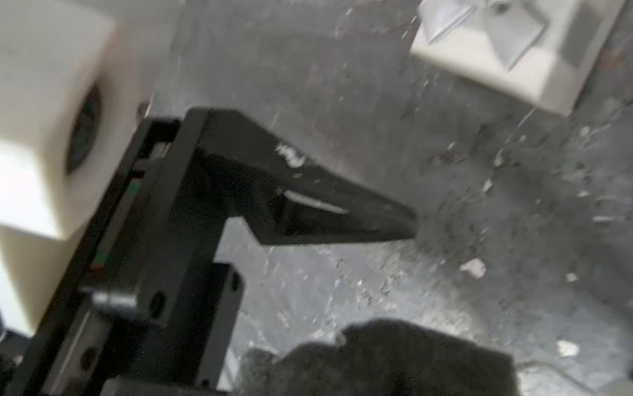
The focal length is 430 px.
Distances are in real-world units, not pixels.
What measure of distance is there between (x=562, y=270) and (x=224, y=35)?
38.2cm

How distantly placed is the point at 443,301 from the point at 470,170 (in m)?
0.06

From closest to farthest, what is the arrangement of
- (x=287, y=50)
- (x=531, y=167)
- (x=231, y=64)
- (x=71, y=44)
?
1. (x=71, y=44)
2. (x=531, y=167)
3. (x=287, y=50)
4. (x=231, y=64)

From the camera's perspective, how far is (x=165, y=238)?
0.465ft

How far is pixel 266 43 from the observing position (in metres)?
0.38

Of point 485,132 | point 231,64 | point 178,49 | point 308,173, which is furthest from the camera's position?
point 178,49

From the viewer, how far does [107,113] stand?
0.283 ft

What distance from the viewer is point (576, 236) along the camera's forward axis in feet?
0.56

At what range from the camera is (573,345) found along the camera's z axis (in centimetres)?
16.9

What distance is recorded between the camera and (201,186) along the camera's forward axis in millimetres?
160

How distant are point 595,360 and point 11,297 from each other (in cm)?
19.0

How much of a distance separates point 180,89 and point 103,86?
0.46 metres

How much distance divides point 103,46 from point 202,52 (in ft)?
1.42

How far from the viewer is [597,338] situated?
0.532 feet

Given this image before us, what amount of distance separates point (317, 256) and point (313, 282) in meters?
0.02

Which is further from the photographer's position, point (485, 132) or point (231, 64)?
point (231, 64)

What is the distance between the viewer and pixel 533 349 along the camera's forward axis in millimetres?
181

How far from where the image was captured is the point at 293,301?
314 millimetres

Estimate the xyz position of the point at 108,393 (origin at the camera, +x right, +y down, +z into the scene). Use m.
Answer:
(-0.051, 0.045, 0.115)

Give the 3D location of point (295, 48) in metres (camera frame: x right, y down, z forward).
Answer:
(-0.016, -0.111, 0.348)

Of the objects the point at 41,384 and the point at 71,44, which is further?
the point at 41,384

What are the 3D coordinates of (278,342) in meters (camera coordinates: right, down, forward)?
(-0.026, 0.098, 0.322)

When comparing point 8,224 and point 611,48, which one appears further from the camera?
point 611,48
